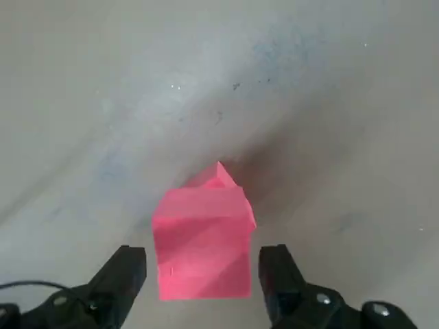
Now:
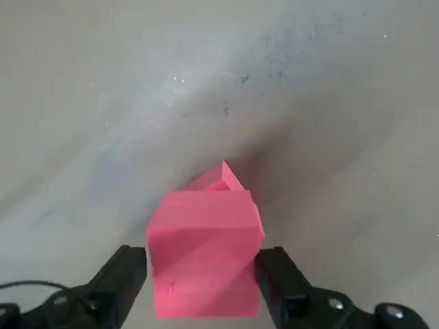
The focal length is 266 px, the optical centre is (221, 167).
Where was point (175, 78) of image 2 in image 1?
[172, 86]
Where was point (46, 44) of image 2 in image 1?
[54, 57]
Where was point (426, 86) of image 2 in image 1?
[408, 88]
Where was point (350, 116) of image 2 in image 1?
[337, 119]
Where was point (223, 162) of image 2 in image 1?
[218, 162]
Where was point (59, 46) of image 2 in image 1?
[65, 60]
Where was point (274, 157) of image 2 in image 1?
[266, 158]
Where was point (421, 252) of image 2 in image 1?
[408, 245]
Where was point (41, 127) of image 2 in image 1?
[50, 133]
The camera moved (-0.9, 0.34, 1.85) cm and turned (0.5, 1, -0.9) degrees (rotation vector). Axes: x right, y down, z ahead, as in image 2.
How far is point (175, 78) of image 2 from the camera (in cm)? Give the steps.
Same point in image 1: (172, 86)
Lens distortion: small
Without the rotation = (172, 86) rotated by (-0.5, -1, 0.9) degrees = (169, 87)
Shift in y = 87 - 78 = 9 px, too small to triangulate
Estimated depth ≈ 23.8 cm
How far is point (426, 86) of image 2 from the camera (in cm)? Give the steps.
Same point in image 1: (408, 88)
Lens distortion: small
Without the rotation = (408, 88) rotated by (-0.5, -1, 0.9) degrees = (402, 94)
Shift in x = 402 - 426 = -24 px
Pixels from centre = 402 - 221 = 181 px
Depth = (focal length * move right - pixels from centre * move ahead) / shift = (266 * (-0.9) - 181 * 1.85) / (-24) = (-239.4 - 334.85) / (-24) = -574.25 / (-24) = 23.9 cm
